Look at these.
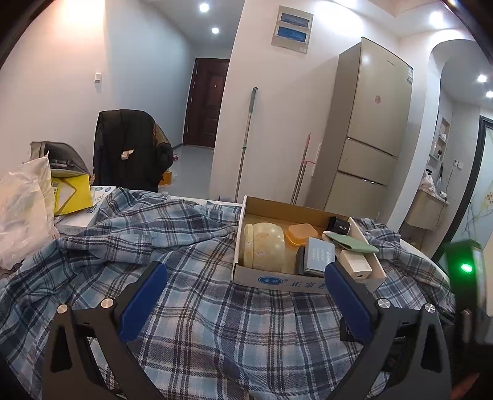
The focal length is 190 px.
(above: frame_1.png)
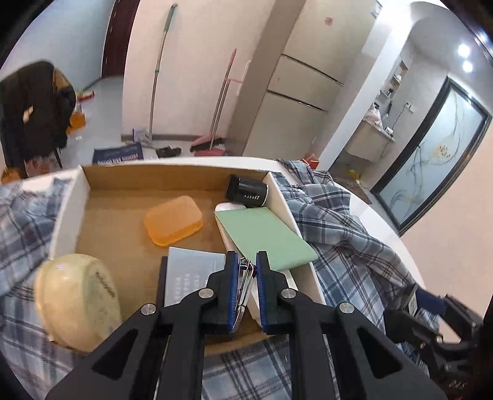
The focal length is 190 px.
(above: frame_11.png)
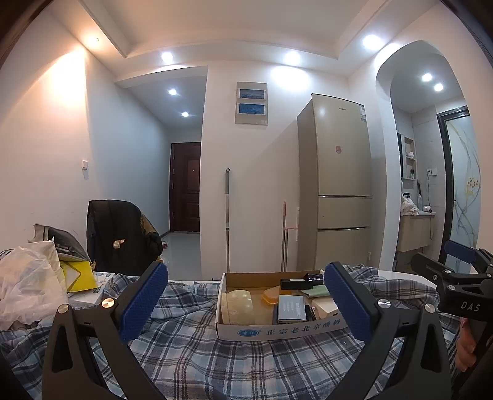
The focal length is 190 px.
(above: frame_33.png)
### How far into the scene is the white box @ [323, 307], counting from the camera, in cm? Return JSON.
{"value_cm": 27.1}

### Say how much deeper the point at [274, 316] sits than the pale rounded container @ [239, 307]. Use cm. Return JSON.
{"value_cm": 3.8}

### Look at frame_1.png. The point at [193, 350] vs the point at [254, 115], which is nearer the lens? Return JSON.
{"value": "point at [193, 350]"}

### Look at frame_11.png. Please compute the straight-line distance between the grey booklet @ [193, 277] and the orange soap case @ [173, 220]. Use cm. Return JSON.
{"value_cm": 6.7}

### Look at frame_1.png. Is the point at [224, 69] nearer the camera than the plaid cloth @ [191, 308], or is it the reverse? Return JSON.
{"value": "plaid cloth @ [191, 308]"}

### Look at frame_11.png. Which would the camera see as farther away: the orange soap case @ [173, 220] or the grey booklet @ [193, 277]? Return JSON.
{"value": "orange soap case"}

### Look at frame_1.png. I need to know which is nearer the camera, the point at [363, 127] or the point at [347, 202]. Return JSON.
{"value": "point at [363, 127]"}

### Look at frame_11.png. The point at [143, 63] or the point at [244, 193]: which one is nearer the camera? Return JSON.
{"value": "point at [244, 193]"}

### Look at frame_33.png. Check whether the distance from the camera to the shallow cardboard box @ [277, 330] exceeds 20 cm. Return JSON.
{"value": true}

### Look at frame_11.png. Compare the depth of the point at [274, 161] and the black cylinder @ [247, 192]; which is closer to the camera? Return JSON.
{"value": "black cylinder @ [247, 192]"}

